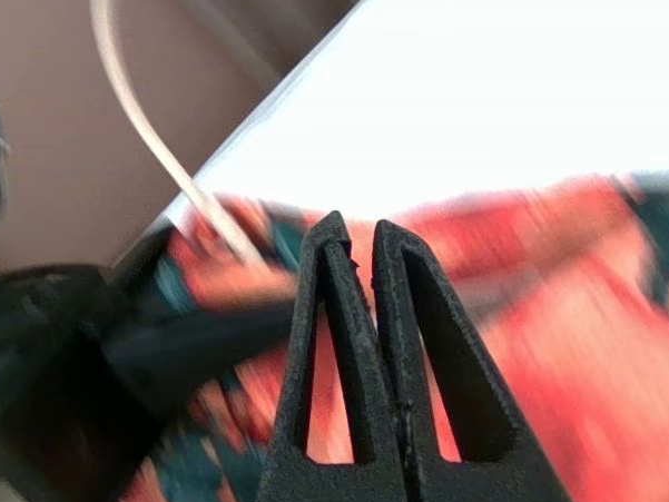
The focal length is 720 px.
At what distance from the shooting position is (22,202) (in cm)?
159.2

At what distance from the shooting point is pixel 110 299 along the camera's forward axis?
0.236 meters

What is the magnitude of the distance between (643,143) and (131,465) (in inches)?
20.32

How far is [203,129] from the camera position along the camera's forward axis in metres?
1.754

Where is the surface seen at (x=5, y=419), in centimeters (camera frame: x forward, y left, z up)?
(20.3, 9.5, -4.9)

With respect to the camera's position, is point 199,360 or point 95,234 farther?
point 95,234

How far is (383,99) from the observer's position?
2.589 ft

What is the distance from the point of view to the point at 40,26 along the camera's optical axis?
1451mm

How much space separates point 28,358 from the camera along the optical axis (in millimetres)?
213

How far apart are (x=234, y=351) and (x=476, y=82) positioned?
0.587m

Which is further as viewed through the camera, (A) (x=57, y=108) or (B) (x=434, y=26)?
(A) (x=57, y=108)

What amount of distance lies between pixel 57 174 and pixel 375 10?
1007 millimetres

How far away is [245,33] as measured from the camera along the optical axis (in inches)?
64.64

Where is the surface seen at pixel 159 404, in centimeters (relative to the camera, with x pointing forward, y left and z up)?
(22.7, 5.6, -4.9)

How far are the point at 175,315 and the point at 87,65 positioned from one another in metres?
1.458

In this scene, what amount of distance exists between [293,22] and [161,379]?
1.628m

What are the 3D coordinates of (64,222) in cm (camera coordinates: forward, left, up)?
(166.9, 63.6, 6.8)

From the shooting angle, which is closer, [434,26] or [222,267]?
[222,267]

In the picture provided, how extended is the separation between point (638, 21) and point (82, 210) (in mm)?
1340

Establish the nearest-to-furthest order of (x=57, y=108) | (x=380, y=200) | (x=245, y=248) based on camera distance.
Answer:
(x=245, y=248)
(x=380, y=200)
(x=57, y=108)

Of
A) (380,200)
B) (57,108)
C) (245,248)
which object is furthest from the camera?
(57,108)

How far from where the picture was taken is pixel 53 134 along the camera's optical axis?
1564mm

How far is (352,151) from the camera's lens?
774 mm
